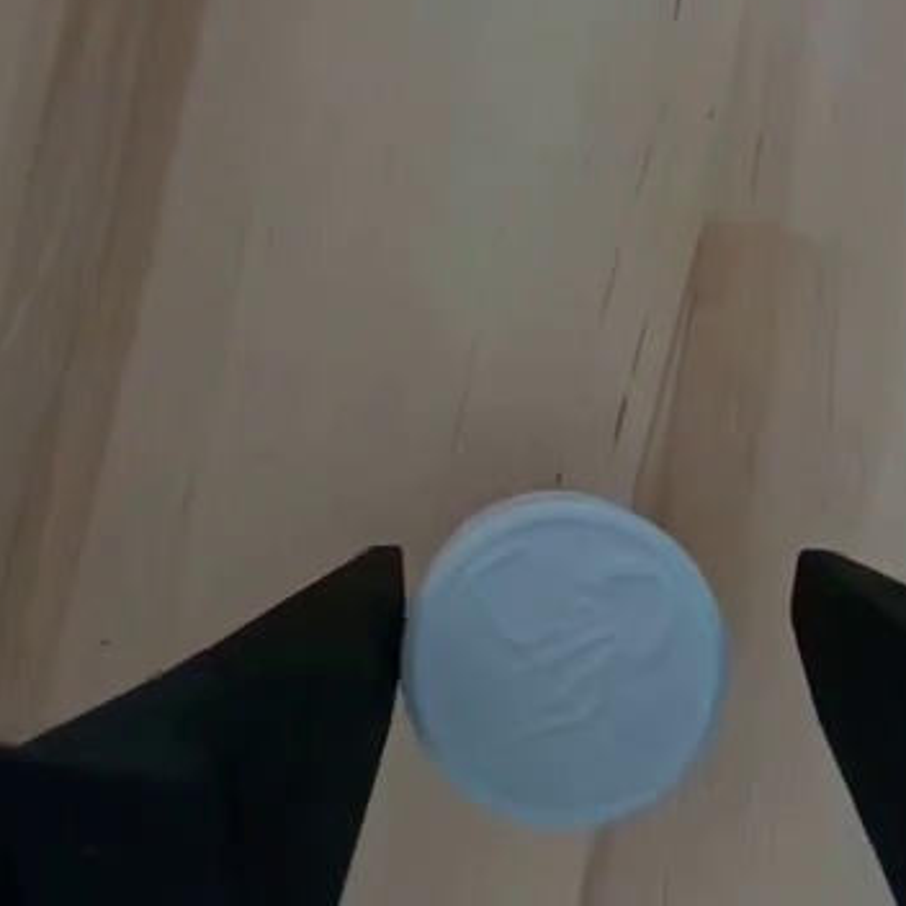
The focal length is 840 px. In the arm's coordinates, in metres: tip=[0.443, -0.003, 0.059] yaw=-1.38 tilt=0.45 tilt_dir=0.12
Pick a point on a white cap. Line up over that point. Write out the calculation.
White cap: pixel (564, 655)
Spot straight below the gripper: (615, 596)
Offset right in the image ≈ -0.007 m
Offset up in the image ≈ -0.006 m
Image right, in the arm's axes = (cos(yaw), sin(yaw)) = (cos(-1.38), sin(-1.38)) = (0.190, -0.982)
Image up, in the arm's axes = (-sin(yaw), cos(yaw)) = (0.982, 0.190)
Move = offset right × image right + offset up × image up = -0.007 × (0.190, -0.982) + (-0.006) × (0.982, 0.190) = (-0.007, 0.006) m
New position = tip + move = (0.443, -0.003) + (-0.007, 0.006) = (0.436, 0.003) m
Length of the move = √((-0.007)² + 0.006²) = 0.009 m
Lined up before moving (within 0.02 m)? 0.009 < 0.02, so yes
